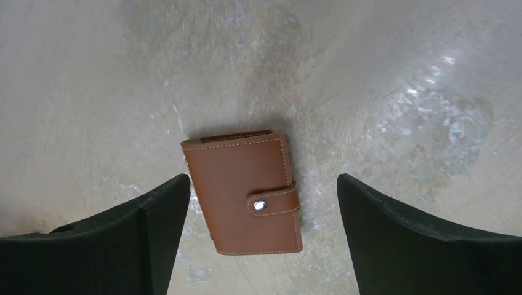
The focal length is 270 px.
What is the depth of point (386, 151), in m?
0.193
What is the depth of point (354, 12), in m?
0.161
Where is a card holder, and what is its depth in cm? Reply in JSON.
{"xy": [238, 163], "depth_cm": 19.4}
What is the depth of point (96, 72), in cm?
20.1
